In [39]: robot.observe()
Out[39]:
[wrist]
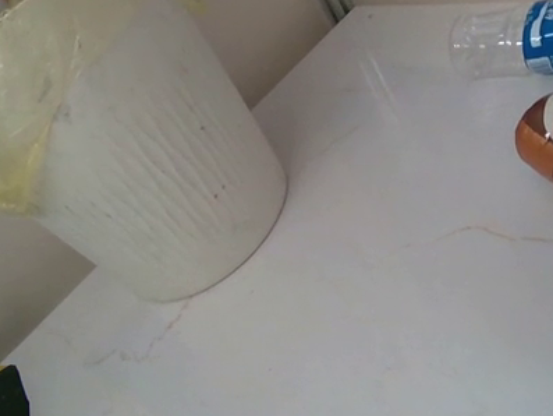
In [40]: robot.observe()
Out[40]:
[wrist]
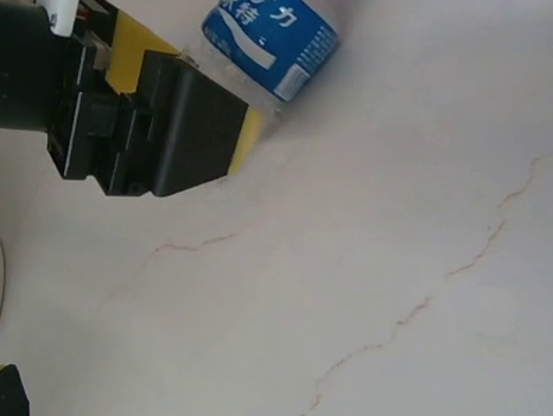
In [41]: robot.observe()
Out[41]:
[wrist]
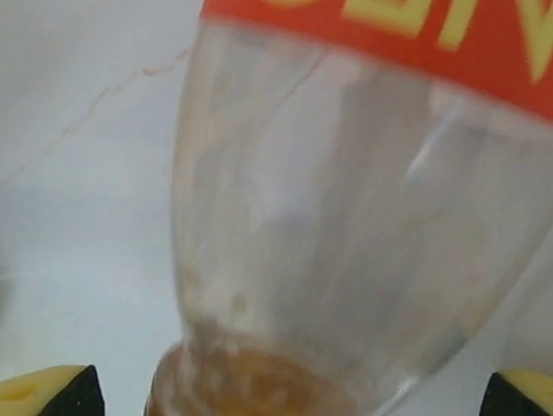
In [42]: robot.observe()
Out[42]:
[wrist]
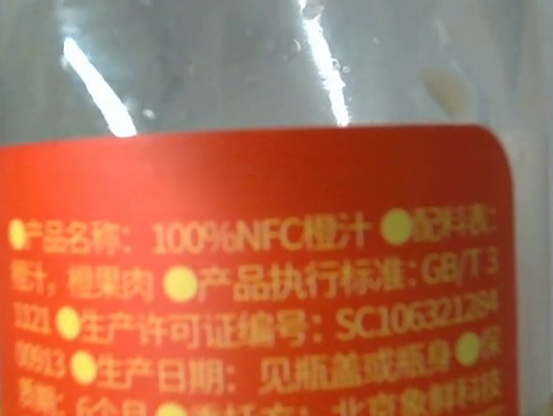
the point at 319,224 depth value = 4 cm
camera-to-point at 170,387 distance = 5 cm
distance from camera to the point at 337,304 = 5 cm
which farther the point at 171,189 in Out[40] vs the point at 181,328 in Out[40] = the point at 181,328 in Out[40]
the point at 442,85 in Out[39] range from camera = 57 cm
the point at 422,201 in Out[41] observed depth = 9 cm
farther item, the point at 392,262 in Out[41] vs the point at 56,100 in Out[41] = the point at 56,100 in Out[41]
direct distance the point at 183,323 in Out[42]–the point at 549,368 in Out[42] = 31 cm
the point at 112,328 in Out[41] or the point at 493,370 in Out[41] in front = the point at 493,370 in Out[41]
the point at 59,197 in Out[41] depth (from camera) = 17 cm
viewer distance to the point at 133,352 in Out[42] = 5 cm
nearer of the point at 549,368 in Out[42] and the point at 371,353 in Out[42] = the point at 371,353 in Out[42]
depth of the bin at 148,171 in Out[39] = 45 cm
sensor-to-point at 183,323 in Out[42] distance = 5 cm
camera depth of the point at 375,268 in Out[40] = 24 cm
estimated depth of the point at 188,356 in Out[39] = 50 cm
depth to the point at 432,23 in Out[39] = 66 cm
